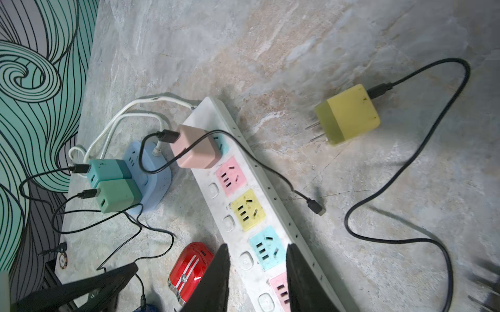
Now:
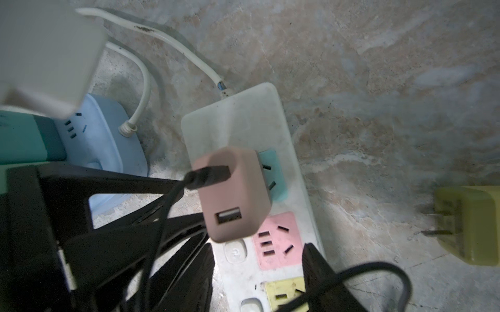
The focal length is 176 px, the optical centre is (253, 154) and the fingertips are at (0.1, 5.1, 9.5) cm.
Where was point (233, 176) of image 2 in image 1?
[181, 135]
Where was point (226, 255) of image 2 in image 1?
[208, 195]
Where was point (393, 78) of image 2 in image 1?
[275, 64]
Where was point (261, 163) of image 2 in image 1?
[211, 136]
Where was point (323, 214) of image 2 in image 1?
[263, 158]
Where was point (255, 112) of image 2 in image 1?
[205, 112]
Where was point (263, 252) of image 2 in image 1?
[226, 185]
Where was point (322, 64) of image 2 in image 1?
[240, 74]
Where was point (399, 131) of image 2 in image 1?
[288, 90]
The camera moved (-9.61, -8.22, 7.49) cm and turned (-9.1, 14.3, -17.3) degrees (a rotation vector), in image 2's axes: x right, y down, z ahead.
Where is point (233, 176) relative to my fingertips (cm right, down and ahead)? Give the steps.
Match in image 1: (181, 135)
Lens distortion: small
Corrected for the turn = (181, 135) rotated by (9.1, -14.3, 17.3) degrees = (134, 69)
Disparity in y = 69 - 176 = -107 px
Pixels from centre = 69 - 154 = -85 px
Depth = (focal length · move down - pixels from centre · move ahead) / disparity = (176 · (-8.22) - (-85) · 7.49) / (-107) = (-1446.72 - (-636.65)) / (-107) = -810.07 / (-107) = 7.6 cm
Right of the camera = (x - centre x) · depth / focal length = (233 - 253) · 7.6 / 176 = -0.9 cm
Down from the camera = (y - centre y) · depth / focal length = (176 - 154) · 7.6 / 176 = 0.9 cm
Offset = (right, down, depth) - fingertips = (-0.9, 0.9, 7.6) - (0.1, 5.1, 9.5) = (-1.0, -4.2, -1.9) cm
Between the fingers? no
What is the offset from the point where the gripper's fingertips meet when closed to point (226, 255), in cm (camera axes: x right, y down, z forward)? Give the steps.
Match in image 1: (208, 195)
Lens distortion: small
Corrected for the turn = (208, 195) rotated by (9.1, -14.3, 17.3) degrees = (152, 146)
Disparity in y = 146 - 255 = -109 px
Pixels from centre = 146 - 154 = -8 px
Depth = (focal length · move down - pixels from centre · move ahead) / disparity = (176 · (-8.22) - (-8) · 7.49) / (-109) = (-1446.72 - (-59.92)) / (-109) = -1386.8 / (-109) = 12.7 cm
Right of the camera ≈ -2.0 cm
Down from the camera ≈ 6.8 cm
Offset = (right, down, depth) - fingertips = (-2.0, 6.8, 12.7) - (0.1, 5.1, 9.5) = (-2.1, 1.7, 3.2) cm
Between the fingers? no
